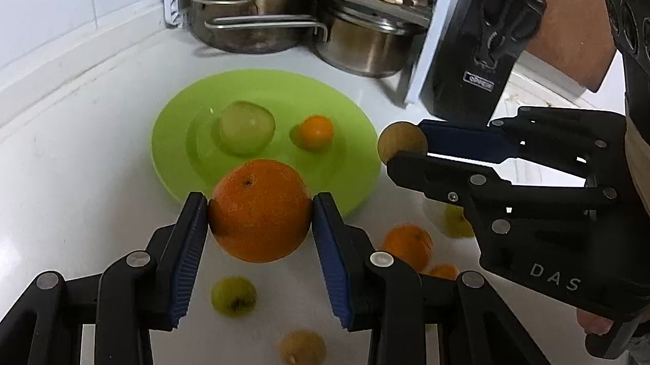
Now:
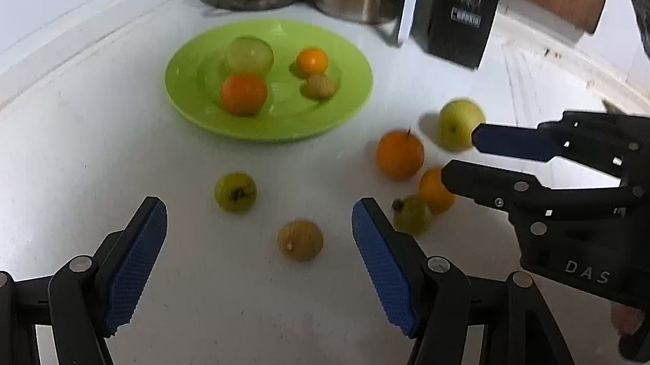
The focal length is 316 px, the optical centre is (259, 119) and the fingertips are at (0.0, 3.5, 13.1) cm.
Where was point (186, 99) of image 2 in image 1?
[175, 174]
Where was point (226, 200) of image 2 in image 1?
[224, 307]
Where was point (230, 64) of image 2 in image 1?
[226, 133]
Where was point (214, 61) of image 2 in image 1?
[207, 121]
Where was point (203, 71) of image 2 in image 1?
[195, 133]
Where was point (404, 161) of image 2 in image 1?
[413, 255]
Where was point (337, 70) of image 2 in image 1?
[341, 142]
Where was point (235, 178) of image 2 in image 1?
[234, 286]
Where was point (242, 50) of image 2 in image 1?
[241, 119]
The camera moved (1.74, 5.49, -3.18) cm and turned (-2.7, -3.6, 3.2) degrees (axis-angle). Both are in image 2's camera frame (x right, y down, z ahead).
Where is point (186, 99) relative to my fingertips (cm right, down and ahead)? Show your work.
In image 1: (175, 174)
Lens distortion: small
Without the rotation = (175, 174) rotated by (2.7, 3.6, -3.2) degrees = (199, 162)
Disparity in y = 162 − 99 = 63 px
Pixels from centre = 162 − 119 = 43 px
Depth = (focal length × move down − pixels from centre × move ahead) ÷ disparity = (316 × 5.49 − 43 × (-3.18)) ÷ 63 = (1734.84 − (-136.74)) ÷ 63 = 1871.58 ÷ 63 = 29.7 cm
Right of the camera = (x − centre x) × depth ÷ focal length = (186 − 259) × 29.7 ÷ 316 = -6.9 cm
Down from the camera = (y − centre y) × depth ÷ focal length = (99 − 119) × 29.7 ÷ 316 = -1.9 cm
From the fingertips = (right, down, depth) − fingertips = (-6.9, -1.9, 29.7) − (0.0, 3.5, 13.1) = (-6.9, -5.4, 16.6) cm
If I closed now, would that point be between the fingertips? no
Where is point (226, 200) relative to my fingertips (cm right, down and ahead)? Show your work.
In image 1: (224, 307)
Lens distortion: too large to triangulate
Depth ≈ 20.8 cm
Right of the camera ≈ -2.2 cm
Down from the camera ≈ 5.5 cm
From the fingertips = (right, down, depth) − fingertips = (-2.2, 5.5, 20.8) − (0.0, 3.5, 13.1) = (-2.2, 2.0, 7.7) cm
If I closed now, would that point be between the fingertips? no
